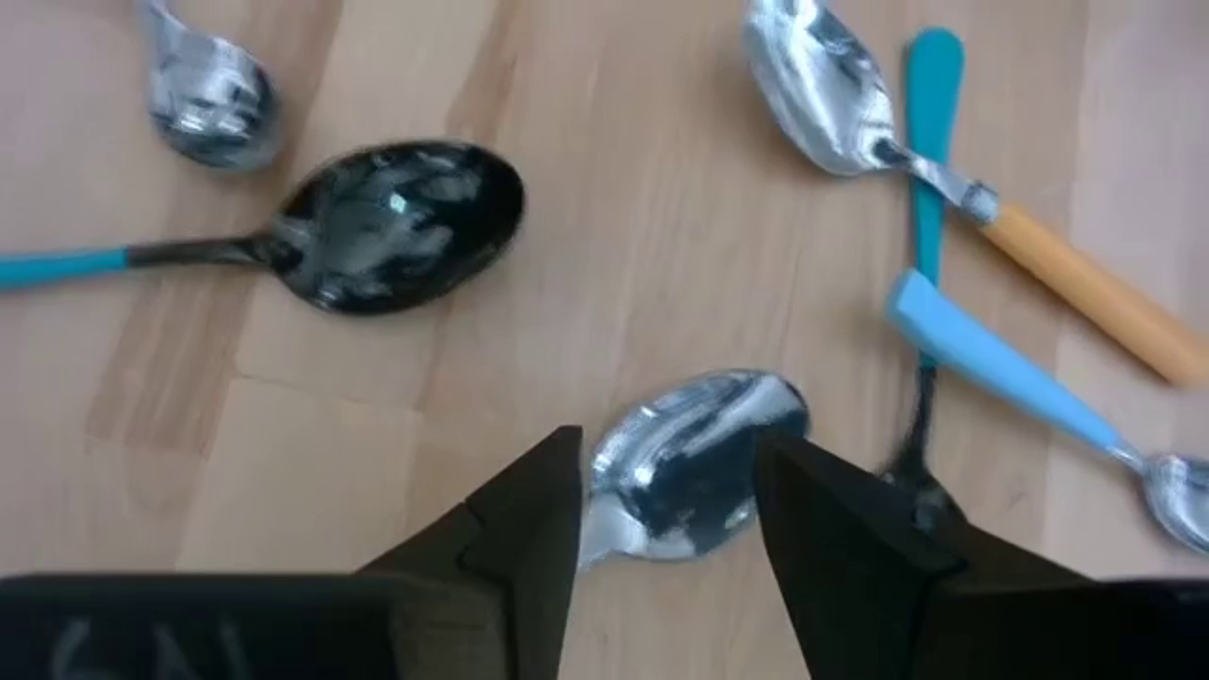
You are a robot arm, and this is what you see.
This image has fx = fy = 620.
To approach the crossing blue handle at pixel 937,327 from the side away from the black-bowled spoon at pixel 397,223, do I come in from the left or right, in the camera view?
right
In the horizontal range covered by the orange handle at pixel 1153,333 and the crossing blue handle at pixel 937,327, is the orange handle at pixel 1153,333 at the left or right end?
right
I want a half-size crop that excludes the orange handle at pixel 1153,333. Which half do I discard, right or left?
right
For the black-bowled spoon at pixel 397,223 to come late in a sideways sweep across the picture, which side should the sweep start on, right or left?
right
